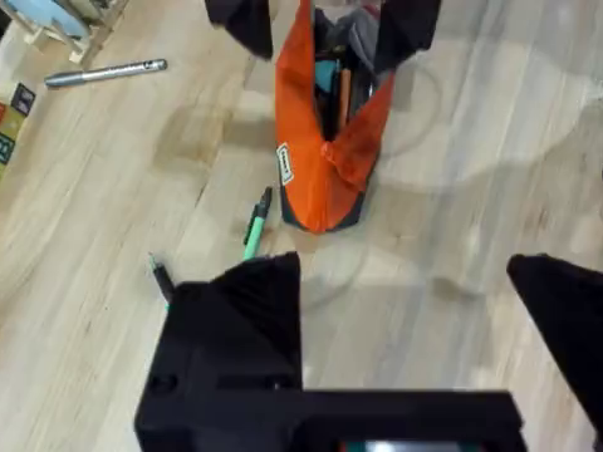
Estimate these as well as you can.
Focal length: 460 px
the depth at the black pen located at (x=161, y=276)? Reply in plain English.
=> From the viewpoint of this photo, the black pen located at (x=161, y=276) is 0.464 metres away.
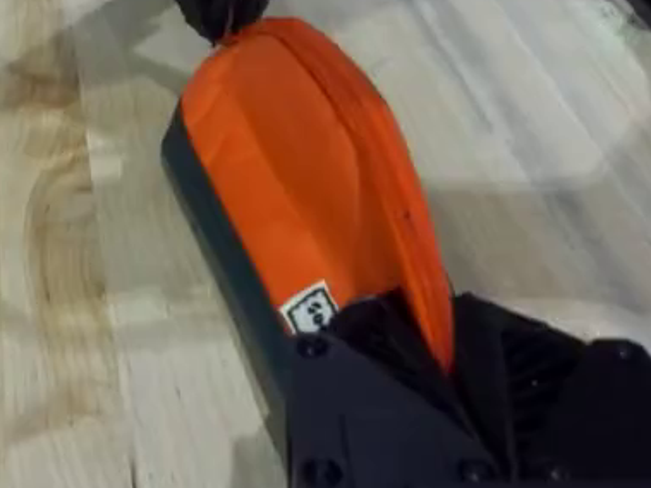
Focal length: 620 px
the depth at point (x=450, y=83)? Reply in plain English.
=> From the viewpoint of this photo, point (x=450, y=83) is 0.391 metres away.
